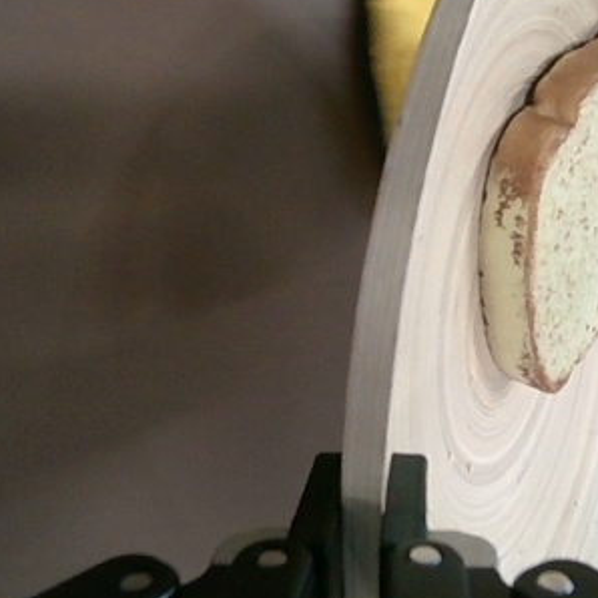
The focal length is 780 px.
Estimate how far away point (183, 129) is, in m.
0.29
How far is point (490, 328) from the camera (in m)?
0.24
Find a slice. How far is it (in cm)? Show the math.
Position in the image: (580, 181)
Edge pixels: (565, 383), (591, 41)
Size in the image = sqrt((591 - 565)^2 + (383 - 41)^2) = 343 px
Physical size ≈ 11.4 cm
Distance from the camera = focal length * physical size / size in the image = 780 * 11.4 / 343 = 25.9 cm
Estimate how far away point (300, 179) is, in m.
0.34
